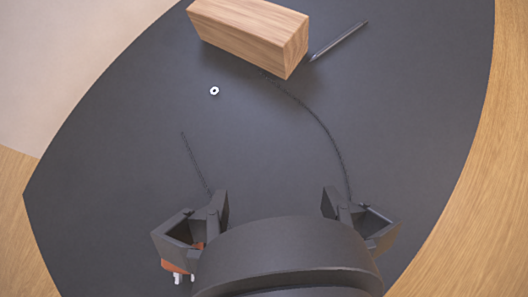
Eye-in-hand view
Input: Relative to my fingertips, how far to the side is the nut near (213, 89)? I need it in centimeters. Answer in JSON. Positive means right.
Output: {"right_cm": -6.9}
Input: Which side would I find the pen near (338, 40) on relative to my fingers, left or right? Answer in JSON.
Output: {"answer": "right"}
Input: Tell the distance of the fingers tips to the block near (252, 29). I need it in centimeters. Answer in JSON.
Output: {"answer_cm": 18.0}
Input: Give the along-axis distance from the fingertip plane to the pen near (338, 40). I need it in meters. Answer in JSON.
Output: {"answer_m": 0.180}
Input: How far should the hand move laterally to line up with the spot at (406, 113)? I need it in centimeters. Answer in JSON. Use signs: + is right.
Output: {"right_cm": 17.3}
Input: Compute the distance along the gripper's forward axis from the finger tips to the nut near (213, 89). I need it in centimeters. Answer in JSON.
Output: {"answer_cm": 16.5}
